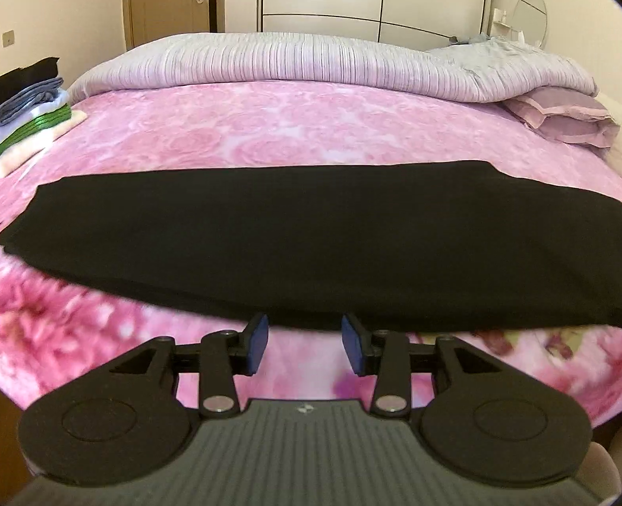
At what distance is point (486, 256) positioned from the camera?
0.208 metres

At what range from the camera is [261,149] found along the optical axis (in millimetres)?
378

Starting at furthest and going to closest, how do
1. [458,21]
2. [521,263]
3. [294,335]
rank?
[458,21] → [521,263] → [294,335]

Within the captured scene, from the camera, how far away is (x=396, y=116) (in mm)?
553

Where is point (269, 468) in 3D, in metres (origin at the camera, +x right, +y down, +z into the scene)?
(-0.007, 0.039, 0.043)

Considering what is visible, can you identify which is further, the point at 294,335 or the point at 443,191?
the point at 443,191

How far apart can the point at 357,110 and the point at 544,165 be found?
440 millimetres

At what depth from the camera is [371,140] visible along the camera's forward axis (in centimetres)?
42.9

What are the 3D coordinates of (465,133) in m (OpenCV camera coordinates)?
(0.331, -0.253, 0.528)

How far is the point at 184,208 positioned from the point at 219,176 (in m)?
0.060

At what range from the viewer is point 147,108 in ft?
1.894

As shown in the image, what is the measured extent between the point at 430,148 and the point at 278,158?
0.261m

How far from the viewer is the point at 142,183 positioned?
0.923 feet

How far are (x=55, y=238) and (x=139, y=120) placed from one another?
1.378 feet

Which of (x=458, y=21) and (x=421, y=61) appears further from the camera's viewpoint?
(x=458, y=21)

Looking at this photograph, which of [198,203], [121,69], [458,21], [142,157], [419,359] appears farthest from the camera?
[458,21]

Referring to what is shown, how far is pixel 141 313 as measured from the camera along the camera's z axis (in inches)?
6.92

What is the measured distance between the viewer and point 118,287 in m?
0.183

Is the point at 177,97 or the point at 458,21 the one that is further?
the point at 458,21

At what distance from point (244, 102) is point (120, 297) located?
528 mm

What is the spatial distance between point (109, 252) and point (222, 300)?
12.2 cm

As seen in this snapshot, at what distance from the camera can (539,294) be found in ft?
0.582

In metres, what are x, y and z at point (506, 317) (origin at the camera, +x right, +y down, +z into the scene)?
(0.137, 0.046, 0.170)
